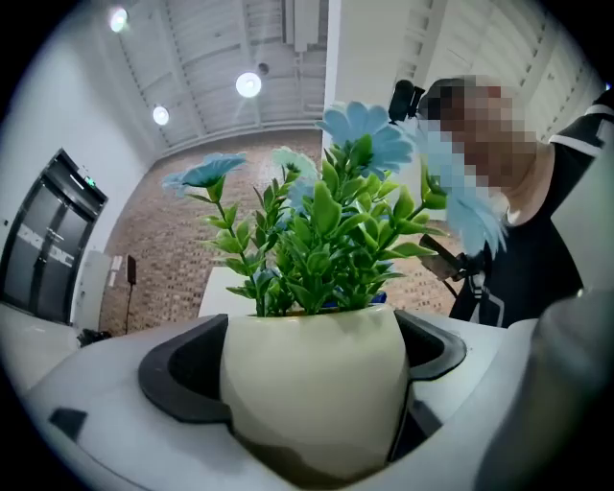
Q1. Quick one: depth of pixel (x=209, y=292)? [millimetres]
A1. Its depth is about 1396 mm.

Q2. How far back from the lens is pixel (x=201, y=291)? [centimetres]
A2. Approximately 149.4 cm.

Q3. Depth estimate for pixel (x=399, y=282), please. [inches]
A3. The depth is 62.1 in.

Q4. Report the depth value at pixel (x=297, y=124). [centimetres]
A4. Depth: 350.6 cm.

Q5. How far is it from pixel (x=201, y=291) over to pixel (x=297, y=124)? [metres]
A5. Just about 4.625 m.

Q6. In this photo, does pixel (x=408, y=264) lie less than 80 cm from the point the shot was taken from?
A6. no

